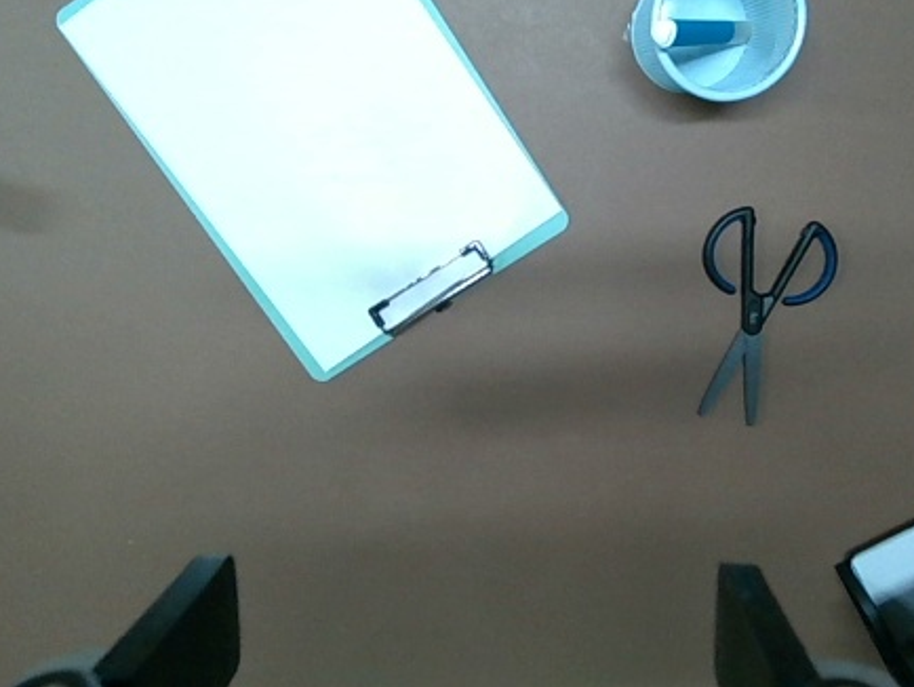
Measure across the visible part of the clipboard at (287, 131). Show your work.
Physical size: about 22.0 cm
Opposite edges: (186, 199), (447, 25)
Size in the image = sqrt((447 - 186)^2 + (199 - 25)^2) = 314 px
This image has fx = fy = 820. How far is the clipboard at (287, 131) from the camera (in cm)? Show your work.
Distance from the camera = focal length * physical size / size in the image = 820 * 22.0 / 314 = 57.5 cm
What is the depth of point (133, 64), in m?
0.554
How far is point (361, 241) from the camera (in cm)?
58.1
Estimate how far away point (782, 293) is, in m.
0.597
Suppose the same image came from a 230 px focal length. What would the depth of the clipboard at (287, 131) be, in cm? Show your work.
Distance from the camera = focal length * physical size / size in the image = 230 * 22.0 / 314 = 16.1 cm
